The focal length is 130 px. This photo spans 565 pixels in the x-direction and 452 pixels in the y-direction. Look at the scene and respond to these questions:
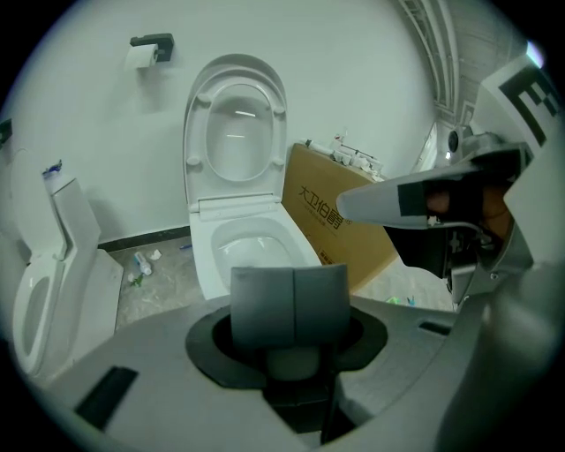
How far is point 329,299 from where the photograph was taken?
0.07 m

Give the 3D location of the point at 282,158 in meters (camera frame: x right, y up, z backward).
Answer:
(-0.004, 0.263, -0.493)

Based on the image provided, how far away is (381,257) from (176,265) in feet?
3.54

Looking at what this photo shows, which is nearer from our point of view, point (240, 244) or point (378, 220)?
point (378, 220)

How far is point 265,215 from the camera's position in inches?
20.63

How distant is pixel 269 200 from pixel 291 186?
0.37 meters

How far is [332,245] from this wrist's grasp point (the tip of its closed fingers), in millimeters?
611

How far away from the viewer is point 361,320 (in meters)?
0.06

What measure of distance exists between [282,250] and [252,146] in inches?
17.06

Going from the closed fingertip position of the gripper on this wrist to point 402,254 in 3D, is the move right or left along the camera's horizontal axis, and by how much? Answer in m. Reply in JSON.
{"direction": "right", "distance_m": 0.100}

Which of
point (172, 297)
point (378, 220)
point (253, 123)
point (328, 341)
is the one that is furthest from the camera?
point (172, 297)

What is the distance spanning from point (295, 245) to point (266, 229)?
16.1 cm

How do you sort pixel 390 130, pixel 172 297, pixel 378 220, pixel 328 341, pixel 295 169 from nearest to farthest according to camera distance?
pixel 328 341
pixel 378 220
pixel 172 297
pixel 295 169
pixel 390 130

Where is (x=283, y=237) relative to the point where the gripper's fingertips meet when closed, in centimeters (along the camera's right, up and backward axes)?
(-0.9, 0.3, -39.8)

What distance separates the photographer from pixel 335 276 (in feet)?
0.23

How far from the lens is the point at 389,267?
3.329 feet

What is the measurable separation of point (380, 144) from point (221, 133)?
166.8 centimetres

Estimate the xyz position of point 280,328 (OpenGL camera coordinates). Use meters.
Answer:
(-0.002, -0.057, -0.062)

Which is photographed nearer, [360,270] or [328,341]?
[328,341]

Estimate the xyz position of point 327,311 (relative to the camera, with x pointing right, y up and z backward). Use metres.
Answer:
(0.024, -0.049, -0.065)

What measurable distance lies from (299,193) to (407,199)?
77.8cm

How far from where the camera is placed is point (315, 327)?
0.206 feet

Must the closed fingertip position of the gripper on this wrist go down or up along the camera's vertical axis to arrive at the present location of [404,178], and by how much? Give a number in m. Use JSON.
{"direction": "up", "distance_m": 0.080}

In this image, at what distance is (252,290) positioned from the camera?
6.6 cm

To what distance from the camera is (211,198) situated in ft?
1.46

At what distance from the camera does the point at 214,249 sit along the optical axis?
0.38 metres

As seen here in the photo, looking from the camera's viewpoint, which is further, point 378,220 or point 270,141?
point 270,141
